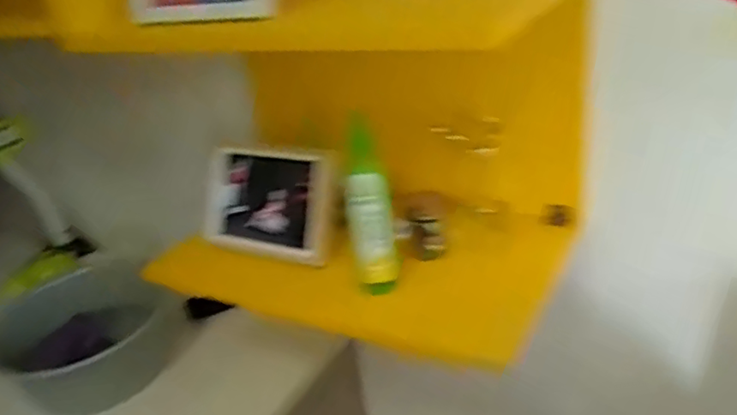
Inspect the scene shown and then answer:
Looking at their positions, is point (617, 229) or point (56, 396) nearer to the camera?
point (56, 396)

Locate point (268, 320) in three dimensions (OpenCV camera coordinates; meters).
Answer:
(-0.193, 0.218, 1.176)

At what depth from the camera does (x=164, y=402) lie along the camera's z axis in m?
1.03

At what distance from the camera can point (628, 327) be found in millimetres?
979

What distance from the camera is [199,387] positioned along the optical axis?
1088 mm

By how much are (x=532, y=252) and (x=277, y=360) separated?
2.097ft

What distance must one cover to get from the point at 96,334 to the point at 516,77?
80.4 cm

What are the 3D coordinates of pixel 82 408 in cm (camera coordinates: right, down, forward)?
(-42.1, 29.6, 89.8)

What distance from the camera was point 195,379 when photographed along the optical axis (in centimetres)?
107.2

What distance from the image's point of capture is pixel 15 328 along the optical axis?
97.3cm

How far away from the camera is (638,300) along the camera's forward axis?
0.96m

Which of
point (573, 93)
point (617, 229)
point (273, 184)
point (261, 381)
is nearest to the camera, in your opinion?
point (573, 93)

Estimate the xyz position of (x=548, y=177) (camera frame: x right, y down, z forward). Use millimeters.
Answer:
(215, -35, 727)

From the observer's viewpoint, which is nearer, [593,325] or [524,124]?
[524,124]

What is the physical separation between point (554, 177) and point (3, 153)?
3.093 ft

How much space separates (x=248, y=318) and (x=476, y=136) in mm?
631

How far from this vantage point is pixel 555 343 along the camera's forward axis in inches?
39.69

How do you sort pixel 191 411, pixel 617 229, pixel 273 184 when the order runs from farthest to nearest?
pixel 191 411 > pixel 617 229 > pixel 273 184

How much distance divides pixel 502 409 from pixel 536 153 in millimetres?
554

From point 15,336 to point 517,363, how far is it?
82.9cm

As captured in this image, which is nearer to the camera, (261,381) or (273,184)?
(273,184)

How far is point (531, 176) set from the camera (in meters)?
0.72

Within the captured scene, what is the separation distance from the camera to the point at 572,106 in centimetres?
68.9
